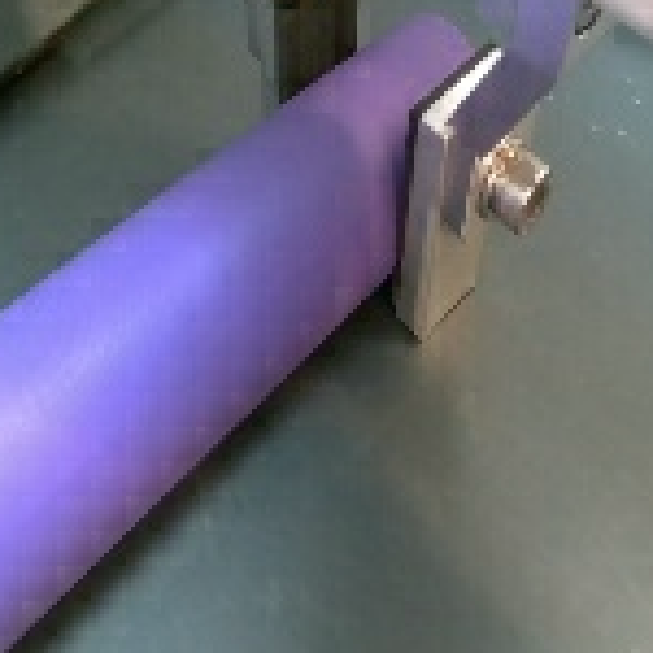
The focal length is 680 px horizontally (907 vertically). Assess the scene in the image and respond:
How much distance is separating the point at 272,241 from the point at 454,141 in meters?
0.034

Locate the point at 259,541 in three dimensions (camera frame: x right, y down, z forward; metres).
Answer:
(-0.012, 0.028, 0.116)

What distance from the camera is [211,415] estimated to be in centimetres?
11.9

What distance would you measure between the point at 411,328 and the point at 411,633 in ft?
0.157

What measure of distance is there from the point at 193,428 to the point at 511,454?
2.30 inches

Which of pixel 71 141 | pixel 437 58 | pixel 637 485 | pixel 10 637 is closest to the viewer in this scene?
pixel 10 637

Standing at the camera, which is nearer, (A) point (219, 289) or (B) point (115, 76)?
(A) point (219, 289)

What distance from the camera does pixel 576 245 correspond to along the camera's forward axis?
15.6 centimetres

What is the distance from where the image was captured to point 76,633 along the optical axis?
106 mm

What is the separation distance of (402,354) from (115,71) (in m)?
0.099

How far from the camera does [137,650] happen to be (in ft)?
0.345

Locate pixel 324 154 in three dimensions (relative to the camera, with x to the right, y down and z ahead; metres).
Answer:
(0.000, -0.024, 0.128)

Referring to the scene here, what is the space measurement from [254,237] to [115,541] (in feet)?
0.150

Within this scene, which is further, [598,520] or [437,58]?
[437,58]

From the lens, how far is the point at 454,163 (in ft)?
0.400

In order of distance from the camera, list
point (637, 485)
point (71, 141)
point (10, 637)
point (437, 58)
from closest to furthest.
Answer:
point (10, 637), point (637, 485), point (437, 58), point (71, 141)

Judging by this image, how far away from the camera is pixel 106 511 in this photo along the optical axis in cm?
10.8

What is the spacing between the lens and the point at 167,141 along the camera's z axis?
0.167 m

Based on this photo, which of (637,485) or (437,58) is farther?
(437,58)

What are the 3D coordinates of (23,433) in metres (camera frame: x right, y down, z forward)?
(-0.045, 0.012, 0.100)

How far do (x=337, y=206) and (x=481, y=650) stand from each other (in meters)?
0.063

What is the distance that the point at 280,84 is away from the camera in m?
0.154

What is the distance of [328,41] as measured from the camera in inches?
5.97
